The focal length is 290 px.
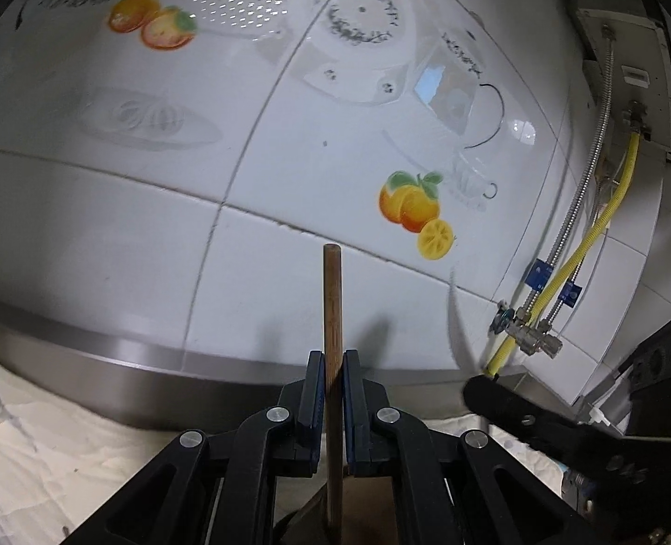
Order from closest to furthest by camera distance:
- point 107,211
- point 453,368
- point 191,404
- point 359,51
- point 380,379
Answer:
1. point 107,211
2. point 359,51
3. point 191,404
4. point 380,379
5. point 453,368

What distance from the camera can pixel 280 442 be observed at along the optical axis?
0.232ft

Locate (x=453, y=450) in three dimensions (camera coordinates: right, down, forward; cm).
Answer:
(3.4, 5.1, 6.6)

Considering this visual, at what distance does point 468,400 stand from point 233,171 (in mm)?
180

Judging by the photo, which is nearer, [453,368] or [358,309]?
[358,309]

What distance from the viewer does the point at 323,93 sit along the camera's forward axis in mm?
155

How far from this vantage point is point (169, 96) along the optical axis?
118mm

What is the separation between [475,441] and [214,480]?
0.075m

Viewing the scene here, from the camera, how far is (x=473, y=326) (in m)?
0.342

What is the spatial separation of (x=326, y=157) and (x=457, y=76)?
0.141 meters

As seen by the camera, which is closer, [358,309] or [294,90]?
[294,90]

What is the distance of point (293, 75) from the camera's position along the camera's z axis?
0.142m

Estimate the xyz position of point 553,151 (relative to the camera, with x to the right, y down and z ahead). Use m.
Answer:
(0.297, -0.169, 0.280)

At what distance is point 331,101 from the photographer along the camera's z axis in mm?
159

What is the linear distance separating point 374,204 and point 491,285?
214mm

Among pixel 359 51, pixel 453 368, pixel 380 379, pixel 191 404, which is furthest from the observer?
pixel 453 368

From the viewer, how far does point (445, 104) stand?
0.191m

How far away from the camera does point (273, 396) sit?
0.668 ft

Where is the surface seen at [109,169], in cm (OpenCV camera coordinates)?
(-12.9, -6.1, 11.9)

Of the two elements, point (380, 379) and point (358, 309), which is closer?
point (358, 309)

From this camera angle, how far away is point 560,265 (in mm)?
379

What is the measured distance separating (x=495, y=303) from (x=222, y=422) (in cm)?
35.3

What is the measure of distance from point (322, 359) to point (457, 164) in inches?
7.92
